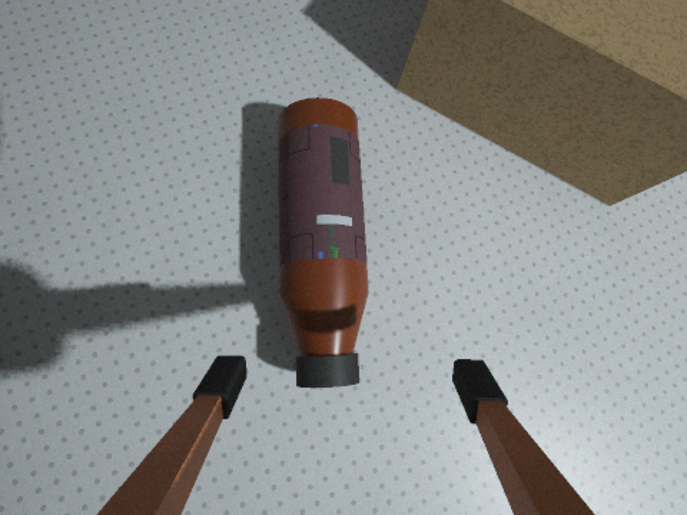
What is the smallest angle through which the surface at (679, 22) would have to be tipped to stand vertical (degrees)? About 90 deg.
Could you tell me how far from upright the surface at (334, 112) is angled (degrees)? About 71 deg.
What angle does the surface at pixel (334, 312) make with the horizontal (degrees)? About 20 deg.
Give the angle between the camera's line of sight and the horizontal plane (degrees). About 75 deg.
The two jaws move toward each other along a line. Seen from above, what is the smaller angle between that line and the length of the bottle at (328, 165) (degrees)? About 86 deg.
